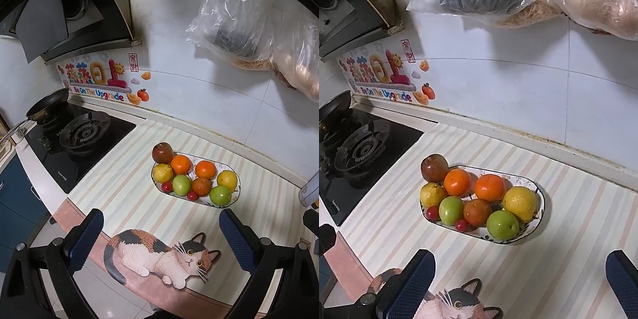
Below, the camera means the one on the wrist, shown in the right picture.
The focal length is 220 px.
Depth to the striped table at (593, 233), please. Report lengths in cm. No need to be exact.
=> about 37 cm
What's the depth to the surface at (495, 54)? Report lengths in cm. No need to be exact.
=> about 43 cm
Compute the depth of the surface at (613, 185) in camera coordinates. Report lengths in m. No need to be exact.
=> about 0.43 m
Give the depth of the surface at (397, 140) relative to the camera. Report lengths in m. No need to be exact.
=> about 0.74 m
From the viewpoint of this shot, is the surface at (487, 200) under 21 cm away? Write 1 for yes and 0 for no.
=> 0
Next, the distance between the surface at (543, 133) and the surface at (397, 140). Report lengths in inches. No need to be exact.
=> about 19 in
